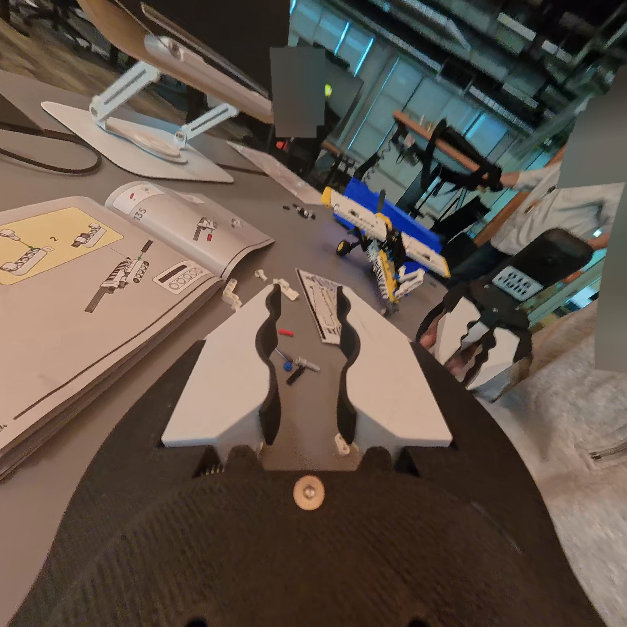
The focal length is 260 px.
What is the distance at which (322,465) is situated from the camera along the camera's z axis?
0.180 m

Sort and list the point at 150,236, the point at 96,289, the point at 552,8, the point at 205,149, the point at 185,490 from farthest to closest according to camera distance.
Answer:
the point at 552,8, the point at 205,149, the point at 150,236, the point at 96,289, the point at 185,490

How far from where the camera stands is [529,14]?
118.97 inches

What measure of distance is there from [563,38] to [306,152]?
340.4 cm

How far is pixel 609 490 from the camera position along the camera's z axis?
0.186 meters

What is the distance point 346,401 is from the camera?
7.3cm

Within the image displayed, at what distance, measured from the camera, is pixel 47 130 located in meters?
0.303

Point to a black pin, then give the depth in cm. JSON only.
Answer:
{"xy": [294, 376], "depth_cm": 22.1}

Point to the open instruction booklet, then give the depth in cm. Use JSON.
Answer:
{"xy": [102, 271], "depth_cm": 17.8}

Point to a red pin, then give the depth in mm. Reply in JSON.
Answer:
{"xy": [285, 332], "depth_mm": 257}

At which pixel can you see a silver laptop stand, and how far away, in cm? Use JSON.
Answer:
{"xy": [136, 136], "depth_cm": 39.8}

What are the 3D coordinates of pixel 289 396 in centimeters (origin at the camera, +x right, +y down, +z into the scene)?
(-1.9, 6.6, 20.8)

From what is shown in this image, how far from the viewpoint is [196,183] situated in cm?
41.5

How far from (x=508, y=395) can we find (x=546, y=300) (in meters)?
4.138

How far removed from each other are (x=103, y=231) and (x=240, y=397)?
0.208m

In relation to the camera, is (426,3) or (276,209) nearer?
(276,209)

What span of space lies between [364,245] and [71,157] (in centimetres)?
40.8

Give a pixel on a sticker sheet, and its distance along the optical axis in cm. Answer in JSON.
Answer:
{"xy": [322, 305], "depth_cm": 33.7}

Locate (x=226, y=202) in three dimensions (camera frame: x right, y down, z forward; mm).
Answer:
(-140, -179, 423)

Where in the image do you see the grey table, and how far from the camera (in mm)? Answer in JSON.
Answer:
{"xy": [298, 237], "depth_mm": 474}

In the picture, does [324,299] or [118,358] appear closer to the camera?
[118,358]

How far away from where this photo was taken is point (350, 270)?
0.491 meters

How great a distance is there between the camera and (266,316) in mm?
106
